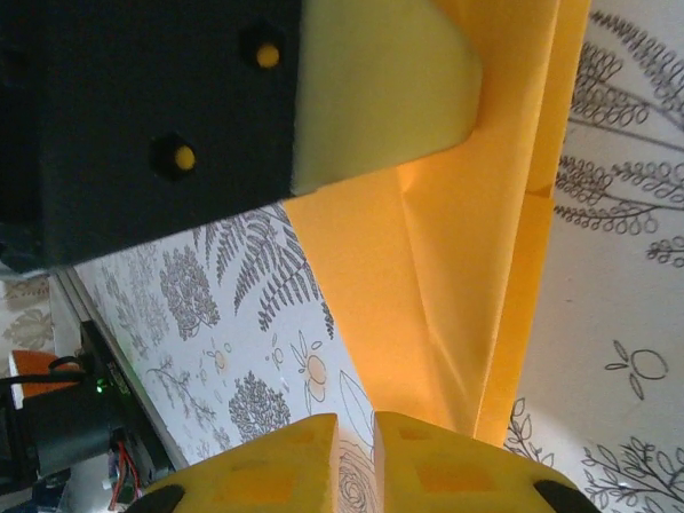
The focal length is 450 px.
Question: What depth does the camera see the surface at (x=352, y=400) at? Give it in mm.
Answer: 148 mm

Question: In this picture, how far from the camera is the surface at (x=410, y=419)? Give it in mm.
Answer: 84 mm

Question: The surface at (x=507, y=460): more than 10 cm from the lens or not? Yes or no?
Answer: No

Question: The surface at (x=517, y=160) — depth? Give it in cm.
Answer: 8.3 cm

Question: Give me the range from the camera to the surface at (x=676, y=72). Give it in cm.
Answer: 7.2 cm

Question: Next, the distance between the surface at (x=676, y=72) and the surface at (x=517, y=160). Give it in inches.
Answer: 1.1 in

